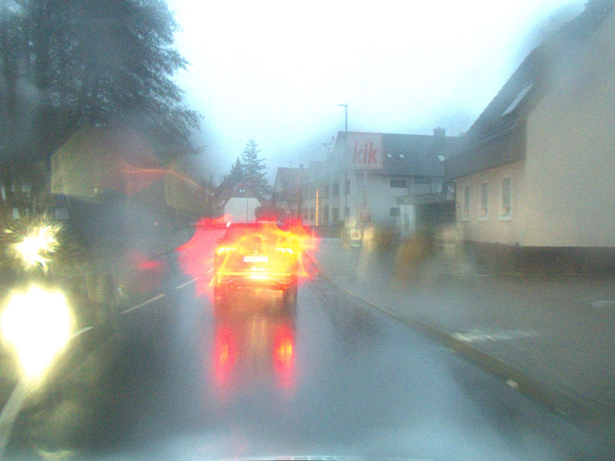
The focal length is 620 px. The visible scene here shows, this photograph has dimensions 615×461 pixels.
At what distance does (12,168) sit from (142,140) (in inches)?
203

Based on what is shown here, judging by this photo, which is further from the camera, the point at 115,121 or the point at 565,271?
the point at 115,121

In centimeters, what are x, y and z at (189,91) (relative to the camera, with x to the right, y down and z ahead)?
(-557, -625, 2905)

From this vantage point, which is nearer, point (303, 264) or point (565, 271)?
point (303, 264)

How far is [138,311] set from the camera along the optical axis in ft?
36.9

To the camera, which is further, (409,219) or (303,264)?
(409,219)

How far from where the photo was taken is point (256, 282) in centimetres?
1239

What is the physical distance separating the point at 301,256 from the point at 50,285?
8478 millimetres

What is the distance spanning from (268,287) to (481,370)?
624 centimetres

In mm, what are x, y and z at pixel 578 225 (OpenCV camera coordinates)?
(8396, -148, 19443)

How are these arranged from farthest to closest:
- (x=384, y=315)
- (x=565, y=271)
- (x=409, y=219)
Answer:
1. (x=409, y=219)
2. (x=565, y=271)
3. (x=384, y=315)

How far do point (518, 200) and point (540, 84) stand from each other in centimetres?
369

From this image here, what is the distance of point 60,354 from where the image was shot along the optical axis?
7.52m

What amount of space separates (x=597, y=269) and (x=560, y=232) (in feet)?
5.53

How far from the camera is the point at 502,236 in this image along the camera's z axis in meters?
21.4

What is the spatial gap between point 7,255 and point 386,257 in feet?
48.4

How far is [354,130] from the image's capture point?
36.4 m

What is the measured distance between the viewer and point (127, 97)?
979 inches

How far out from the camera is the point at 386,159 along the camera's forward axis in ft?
120

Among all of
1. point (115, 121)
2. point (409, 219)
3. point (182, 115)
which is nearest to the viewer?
point (115, 121)

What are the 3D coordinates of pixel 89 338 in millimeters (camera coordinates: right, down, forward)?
(-3031, 1435, 8559)

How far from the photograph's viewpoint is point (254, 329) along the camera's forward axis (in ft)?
40.6

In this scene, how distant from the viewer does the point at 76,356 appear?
7691 millimetres
